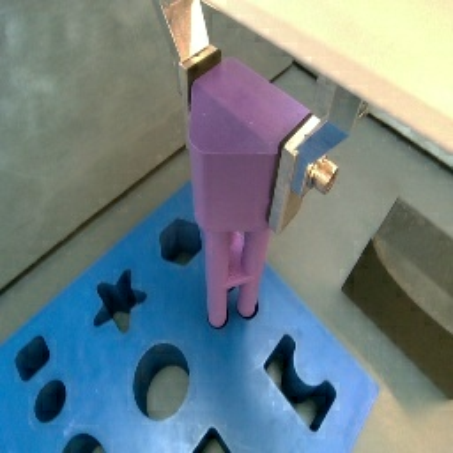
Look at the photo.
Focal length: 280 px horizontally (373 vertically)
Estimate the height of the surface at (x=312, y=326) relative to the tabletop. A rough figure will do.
2 inches
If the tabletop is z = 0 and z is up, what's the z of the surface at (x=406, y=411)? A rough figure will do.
0 inches
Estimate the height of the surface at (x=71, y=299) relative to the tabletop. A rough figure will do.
2 inches
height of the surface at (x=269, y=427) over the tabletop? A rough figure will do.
2 inches
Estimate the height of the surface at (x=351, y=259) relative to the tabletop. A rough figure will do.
0 inches
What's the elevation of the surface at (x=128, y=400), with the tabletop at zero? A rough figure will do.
2 inches
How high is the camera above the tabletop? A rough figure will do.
11 inches
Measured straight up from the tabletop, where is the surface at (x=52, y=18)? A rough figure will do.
5 inches
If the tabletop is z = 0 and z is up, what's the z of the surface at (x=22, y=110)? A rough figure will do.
4 inches
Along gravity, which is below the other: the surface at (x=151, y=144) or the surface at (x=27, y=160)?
the surface at (x=151, y=144)
